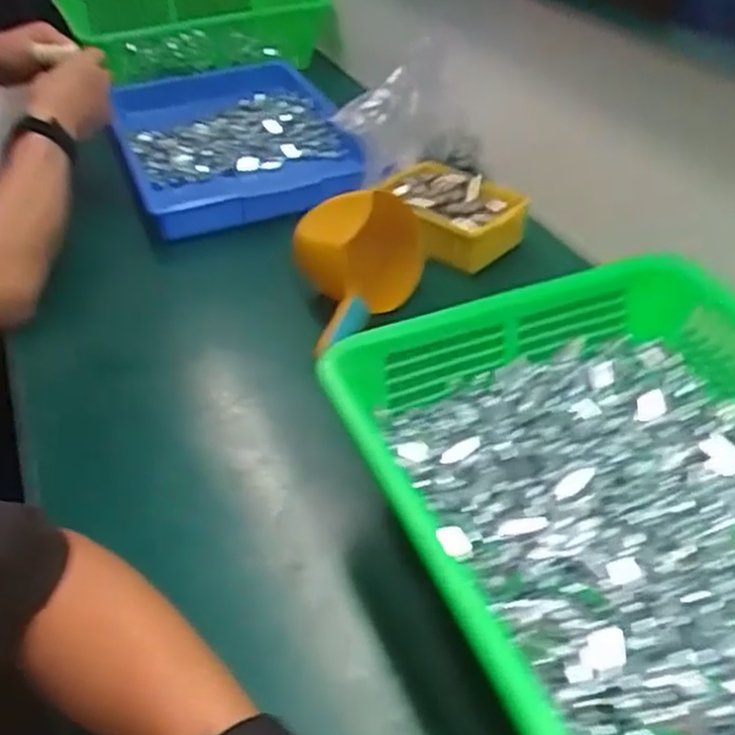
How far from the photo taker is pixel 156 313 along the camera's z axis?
734mm

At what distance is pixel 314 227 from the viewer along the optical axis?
0.705m

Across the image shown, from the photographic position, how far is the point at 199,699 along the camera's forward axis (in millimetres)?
349

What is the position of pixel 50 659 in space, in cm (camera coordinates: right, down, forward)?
(-14.7, 13.5, 35.2)

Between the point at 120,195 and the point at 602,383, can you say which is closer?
the point at 602,383

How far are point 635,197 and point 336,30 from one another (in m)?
0.564

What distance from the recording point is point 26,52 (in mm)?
870

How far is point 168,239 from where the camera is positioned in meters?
0.814

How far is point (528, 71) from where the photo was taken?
911 mm

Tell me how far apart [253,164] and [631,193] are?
0.516 meters

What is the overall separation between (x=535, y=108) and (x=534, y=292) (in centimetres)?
48.0

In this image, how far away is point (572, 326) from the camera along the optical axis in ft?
1.927

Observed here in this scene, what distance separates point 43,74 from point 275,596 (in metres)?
0.662

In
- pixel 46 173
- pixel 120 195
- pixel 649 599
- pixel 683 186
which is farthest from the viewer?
pixel 683 186

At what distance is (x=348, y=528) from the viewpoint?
1.787 ft

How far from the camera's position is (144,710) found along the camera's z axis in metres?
0.341

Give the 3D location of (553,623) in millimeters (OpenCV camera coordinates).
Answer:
(97, 134, 398)

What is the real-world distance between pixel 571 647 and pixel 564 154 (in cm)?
76.1

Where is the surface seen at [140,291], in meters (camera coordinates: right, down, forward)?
(-0.222, -0.074, 0.745)

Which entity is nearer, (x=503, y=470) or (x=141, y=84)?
(x=503, y=470)

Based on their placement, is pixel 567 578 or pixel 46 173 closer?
pixel 567 578

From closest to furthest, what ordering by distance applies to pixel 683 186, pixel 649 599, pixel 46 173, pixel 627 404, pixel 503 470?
pixel 649 599, pixel 503 470, pixel 627 404, pixel 46 173, pixel 683 186

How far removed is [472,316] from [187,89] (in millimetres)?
700
